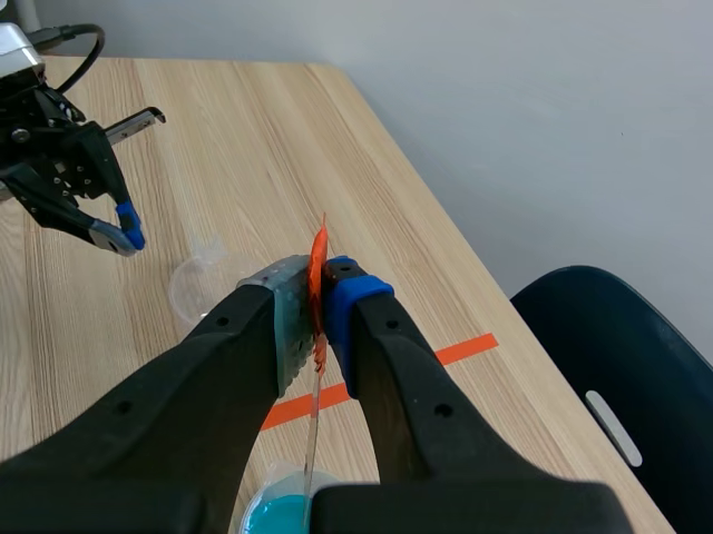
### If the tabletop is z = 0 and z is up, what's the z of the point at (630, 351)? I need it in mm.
31 millimetres

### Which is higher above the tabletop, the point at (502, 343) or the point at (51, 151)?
the point at (51, 151)

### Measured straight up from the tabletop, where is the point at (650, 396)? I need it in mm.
18 millimetres

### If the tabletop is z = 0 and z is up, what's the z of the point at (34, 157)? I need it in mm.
218 millimetres

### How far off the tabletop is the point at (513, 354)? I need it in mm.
0 millimetres

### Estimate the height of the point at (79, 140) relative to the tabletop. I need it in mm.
229 millimetres

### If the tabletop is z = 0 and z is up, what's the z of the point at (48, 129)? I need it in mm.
232 millimetres

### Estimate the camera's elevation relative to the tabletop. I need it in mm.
446 millimetres

